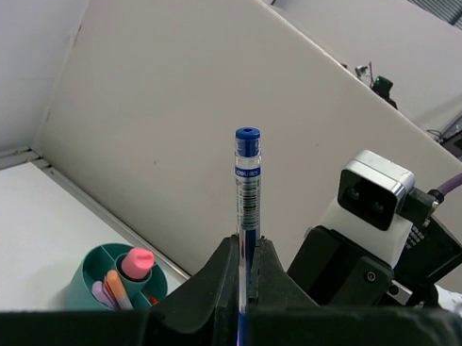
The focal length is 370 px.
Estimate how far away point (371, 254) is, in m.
0.246
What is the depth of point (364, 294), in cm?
22.1
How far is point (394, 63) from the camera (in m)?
1.807
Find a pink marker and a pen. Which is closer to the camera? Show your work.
Pink marker: pixel (138, 262), depth ≈ 56.8 cm
Pen: pixel (249, 135), depth ≈ 12.2 cm
Comparison: 12.2 < 56.8
Answer: pen
